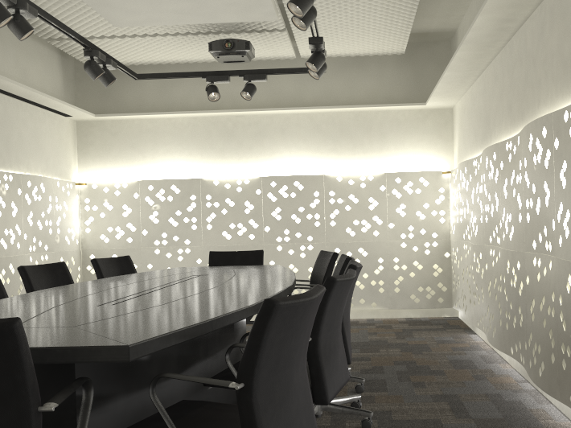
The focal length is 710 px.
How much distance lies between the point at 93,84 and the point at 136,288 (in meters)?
4.30

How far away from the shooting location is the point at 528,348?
12.0ft

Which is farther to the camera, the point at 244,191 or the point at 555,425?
the point at 244,191

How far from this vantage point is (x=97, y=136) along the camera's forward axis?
23.6 feet

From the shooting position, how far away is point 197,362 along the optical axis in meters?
2.82

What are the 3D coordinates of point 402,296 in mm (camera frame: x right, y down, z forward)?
(1115, 785, 6726)

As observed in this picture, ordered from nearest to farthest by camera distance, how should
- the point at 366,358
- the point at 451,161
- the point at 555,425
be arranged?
the point at 555,425 → the point at 366,358 → the point at 451,161

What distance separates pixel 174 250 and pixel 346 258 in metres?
3.46

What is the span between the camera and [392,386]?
400 cm

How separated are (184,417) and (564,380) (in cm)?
183

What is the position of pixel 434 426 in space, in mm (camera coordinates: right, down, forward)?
(678, 967, 3181)

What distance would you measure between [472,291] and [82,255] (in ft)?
12.4

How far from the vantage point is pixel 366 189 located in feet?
22.3

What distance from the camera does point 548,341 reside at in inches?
129

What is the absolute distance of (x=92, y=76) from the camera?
4556mm

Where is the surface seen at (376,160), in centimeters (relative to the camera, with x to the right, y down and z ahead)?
(89, -52, 692)

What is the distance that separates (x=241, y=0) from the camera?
3902 millimetres

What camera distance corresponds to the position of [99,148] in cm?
719

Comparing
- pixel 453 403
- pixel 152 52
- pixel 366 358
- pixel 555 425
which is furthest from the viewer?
pixel 152 52

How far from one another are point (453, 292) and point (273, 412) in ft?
16.6

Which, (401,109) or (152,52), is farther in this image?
(401,109)

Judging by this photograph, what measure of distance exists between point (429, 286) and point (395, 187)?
1.00 metres
